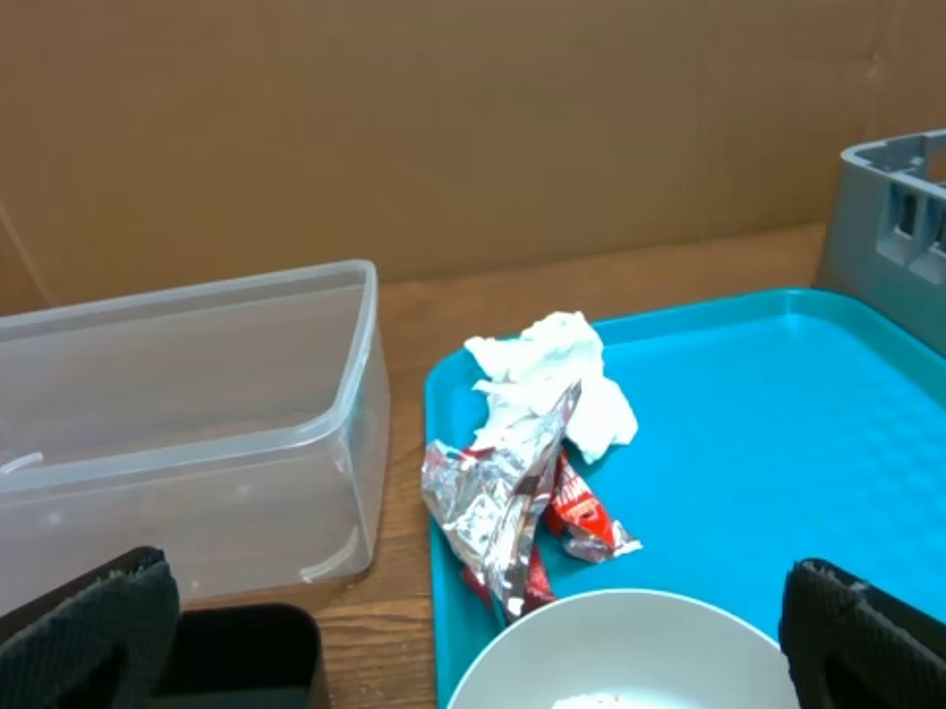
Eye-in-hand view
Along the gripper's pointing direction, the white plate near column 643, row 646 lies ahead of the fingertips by 8.7 centimeters.
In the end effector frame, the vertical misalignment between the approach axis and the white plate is 12.0 centimeters down.
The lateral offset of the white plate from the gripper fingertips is 5.8 centimeters right.
